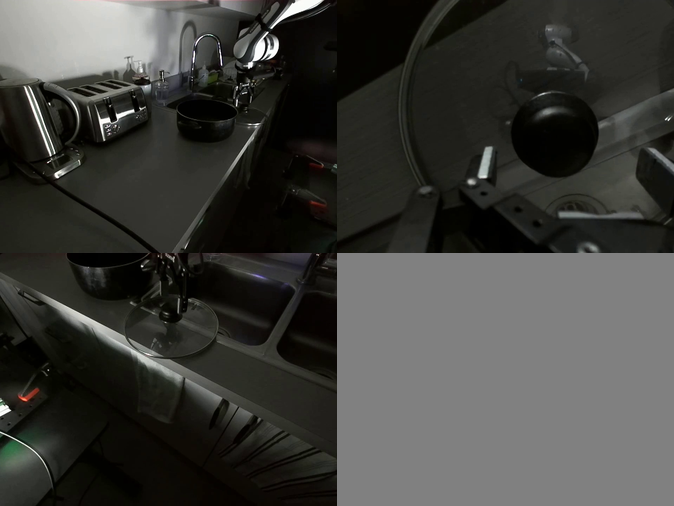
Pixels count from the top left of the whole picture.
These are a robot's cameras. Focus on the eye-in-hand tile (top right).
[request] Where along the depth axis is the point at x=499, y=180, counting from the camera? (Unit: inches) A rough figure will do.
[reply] It's about 10 inches away.
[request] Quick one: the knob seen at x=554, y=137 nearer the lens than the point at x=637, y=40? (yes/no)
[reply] yes
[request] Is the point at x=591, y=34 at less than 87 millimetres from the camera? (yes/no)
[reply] no
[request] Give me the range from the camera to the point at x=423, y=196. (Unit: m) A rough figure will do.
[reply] About 0.10 metres.
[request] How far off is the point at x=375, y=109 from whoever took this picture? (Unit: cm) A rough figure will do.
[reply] Looks like 24 centimetres.
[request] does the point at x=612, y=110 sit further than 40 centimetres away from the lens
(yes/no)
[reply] no
